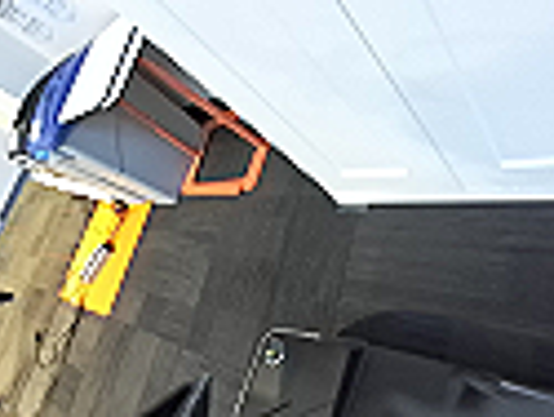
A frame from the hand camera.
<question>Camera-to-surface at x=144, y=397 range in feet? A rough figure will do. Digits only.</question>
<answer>5</answer>
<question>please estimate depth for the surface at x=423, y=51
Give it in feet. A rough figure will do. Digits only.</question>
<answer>2</answer>
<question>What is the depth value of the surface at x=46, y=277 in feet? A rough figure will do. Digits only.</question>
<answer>8</answer>
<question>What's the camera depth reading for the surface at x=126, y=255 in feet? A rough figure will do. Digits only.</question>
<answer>6</answer>
